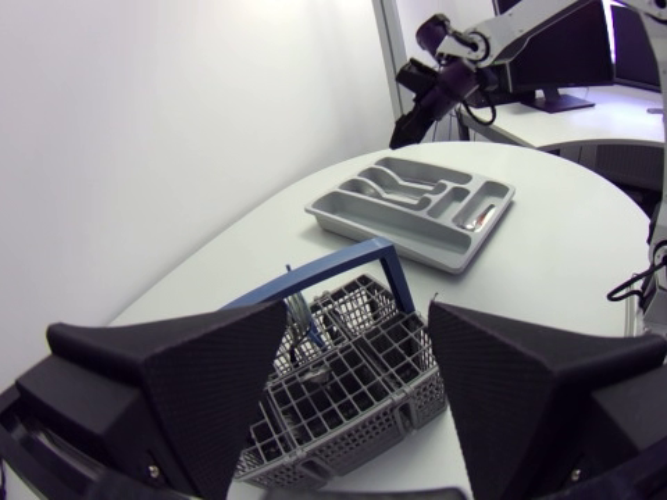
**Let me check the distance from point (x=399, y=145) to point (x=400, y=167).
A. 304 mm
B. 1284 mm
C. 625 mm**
A.

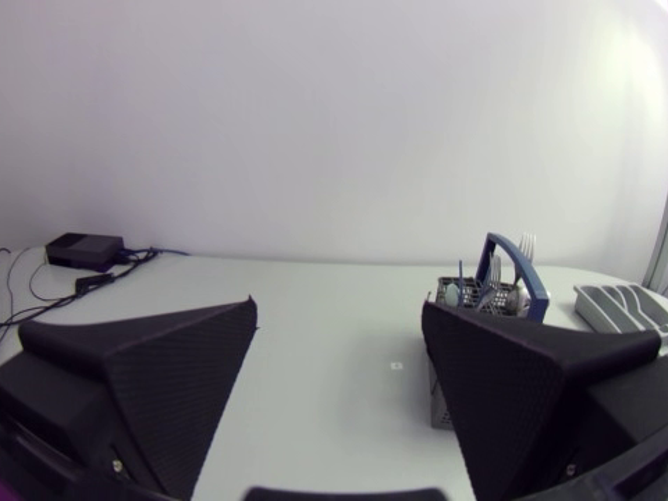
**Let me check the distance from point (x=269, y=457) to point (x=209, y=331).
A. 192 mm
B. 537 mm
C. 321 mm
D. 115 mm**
C.

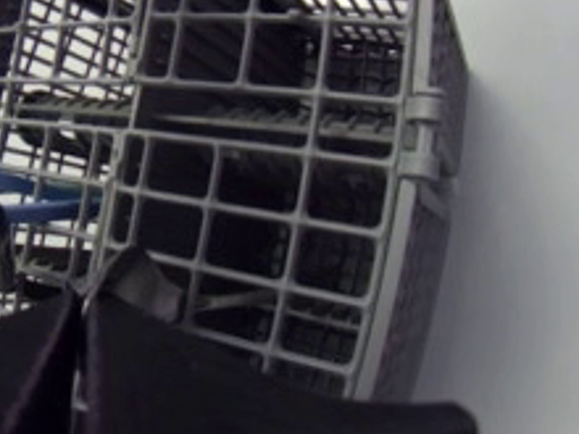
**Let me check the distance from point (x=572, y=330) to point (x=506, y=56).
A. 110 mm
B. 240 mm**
A.

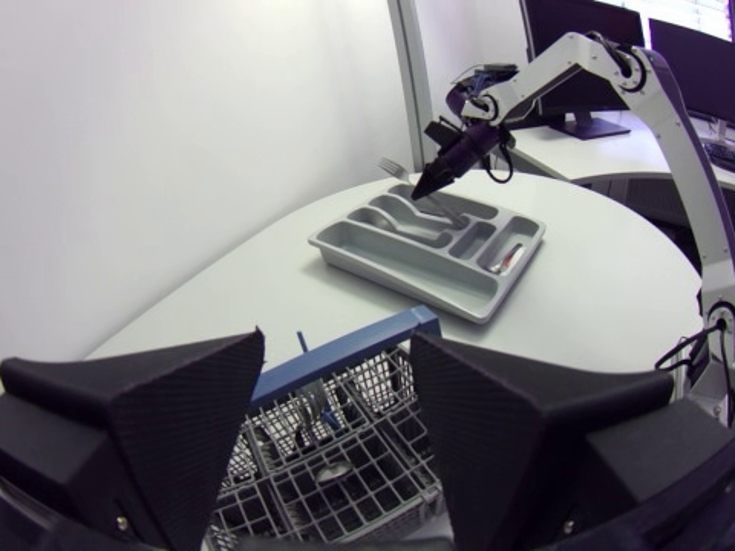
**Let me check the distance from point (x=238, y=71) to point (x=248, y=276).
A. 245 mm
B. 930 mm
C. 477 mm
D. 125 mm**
C.

